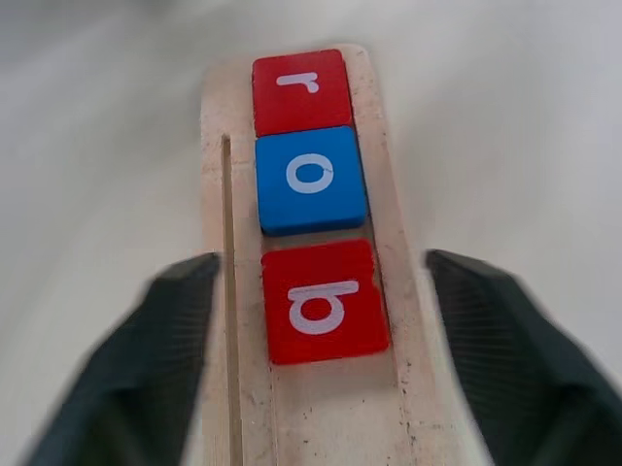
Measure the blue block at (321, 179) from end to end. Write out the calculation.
Physical span ≈ 3.2 cm
Endpoints: (257, 187), (362, 175)
Span in pixels = √((362 - 257)² + (187 - 175)²) = 106 px
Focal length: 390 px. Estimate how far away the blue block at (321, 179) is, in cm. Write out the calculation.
Depth = focal length · physical span / span in pixels = 390 · 3.2 / 106 = 11.8 cm
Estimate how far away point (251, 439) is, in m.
0.098
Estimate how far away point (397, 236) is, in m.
0.113
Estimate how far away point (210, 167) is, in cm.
12.7
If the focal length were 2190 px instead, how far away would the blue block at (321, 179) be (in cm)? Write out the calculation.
Depth = focal length · physical span / span in pixels = 2190 · 3.2 / 106 = 66.1 cm
